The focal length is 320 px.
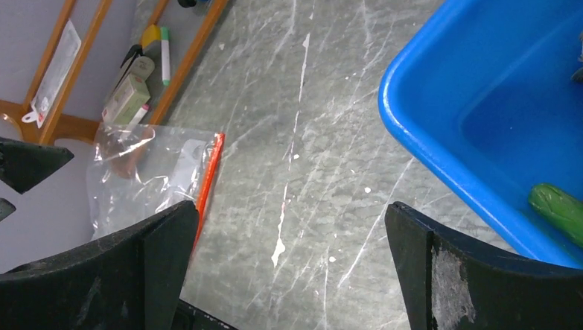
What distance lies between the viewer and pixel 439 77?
0.263 metres

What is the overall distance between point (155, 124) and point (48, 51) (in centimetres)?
21.5

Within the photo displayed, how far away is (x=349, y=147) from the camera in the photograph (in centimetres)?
39.5

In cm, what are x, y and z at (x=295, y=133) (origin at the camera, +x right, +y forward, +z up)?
(0.5, 44.6, 4.3)

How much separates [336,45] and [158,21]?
427 mm

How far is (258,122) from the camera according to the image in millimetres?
489

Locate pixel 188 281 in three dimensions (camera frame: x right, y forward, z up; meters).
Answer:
(-0.170, 0.533, -0.192)

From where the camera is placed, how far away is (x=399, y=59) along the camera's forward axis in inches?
9.51

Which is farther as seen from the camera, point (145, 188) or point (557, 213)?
point (145, 188)

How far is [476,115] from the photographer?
12.30 inches

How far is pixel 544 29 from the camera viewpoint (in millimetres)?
285

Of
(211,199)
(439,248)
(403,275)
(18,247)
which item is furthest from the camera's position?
(18,247)

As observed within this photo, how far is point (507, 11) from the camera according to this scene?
0.246m

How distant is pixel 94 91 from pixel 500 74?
0.740m

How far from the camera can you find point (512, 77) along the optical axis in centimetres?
30.0

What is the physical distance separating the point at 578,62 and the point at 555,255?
0.201 meters

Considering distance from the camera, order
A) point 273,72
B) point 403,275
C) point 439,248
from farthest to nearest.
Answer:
point 273,72, point 403,275, point 439,248

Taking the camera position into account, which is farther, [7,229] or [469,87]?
[7,229]

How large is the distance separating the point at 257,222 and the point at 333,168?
0.140 m

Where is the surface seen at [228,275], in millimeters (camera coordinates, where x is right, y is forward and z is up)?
(-93, 482, -164)

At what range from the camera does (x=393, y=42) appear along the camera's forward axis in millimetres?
380

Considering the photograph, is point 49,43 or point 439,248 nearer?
point 439,248

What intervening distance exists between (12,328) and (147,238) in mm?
47
